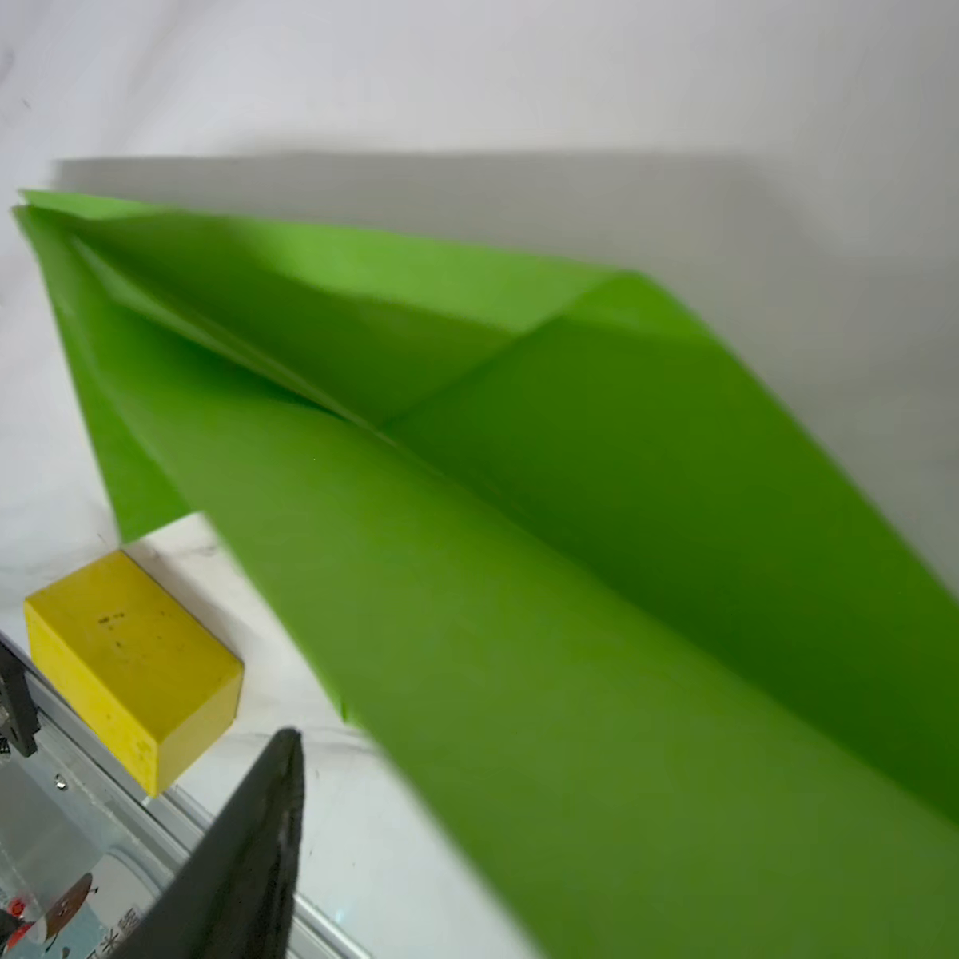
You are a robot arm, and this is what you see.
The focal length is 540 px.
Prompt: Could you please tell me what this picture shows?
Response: A folded green paper object, resembling a paper plane, is seen close up above a white surface, with a yellow block nearby.

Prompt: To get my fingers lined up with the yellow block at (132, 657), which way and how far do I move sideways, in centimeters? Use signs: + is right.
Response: -7.7

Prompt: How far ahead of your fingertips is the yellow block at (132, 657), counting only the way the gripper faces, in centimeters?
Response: 4.9

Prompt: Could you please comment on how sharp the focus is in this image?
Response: Somewhat soft, with blurry areas.

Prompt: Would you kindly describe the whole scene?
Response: A large piece of folded green paper stretches across the view over a white, faintly marbled surface. A yellow rectangular block sits to its lower left, next to a dark gripper finger. In the bottom-left corner there is a metallic edge and part of a clear or pale item with a printed picture on it.

